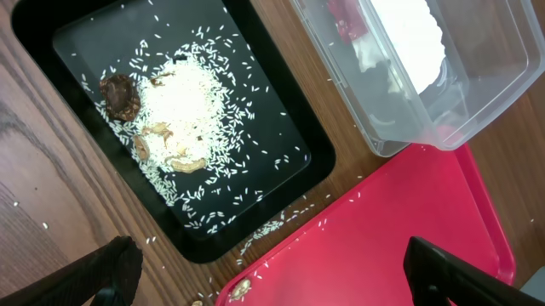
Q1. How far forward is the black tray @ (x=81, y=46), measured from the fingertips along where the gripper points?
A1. 20.6 cm

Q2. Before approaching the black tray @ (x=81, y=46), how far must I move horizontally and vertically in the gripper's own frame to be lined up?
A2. left 18.1 cm; up 5.0 cm

